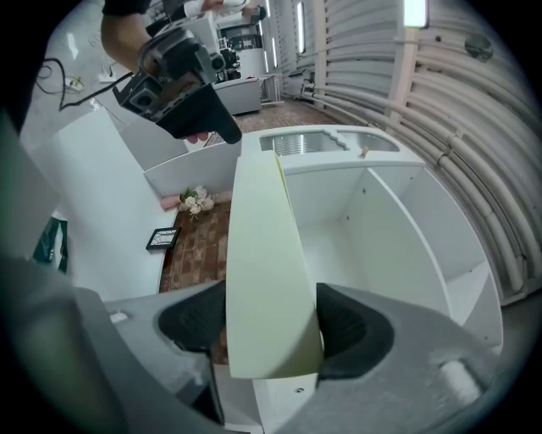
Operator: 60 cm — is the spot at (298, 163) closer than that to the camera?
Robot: Yep
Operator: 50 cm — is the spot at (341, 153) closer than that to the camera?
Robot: Yep
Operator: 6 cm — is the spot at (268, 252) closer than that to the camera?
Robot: Nope
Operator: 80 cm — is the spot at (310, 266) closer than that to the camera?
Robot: Yep
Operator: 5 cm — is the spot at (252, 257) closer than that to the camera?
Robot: Nope
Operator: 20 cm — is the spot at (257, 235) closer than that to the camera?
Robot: Yep
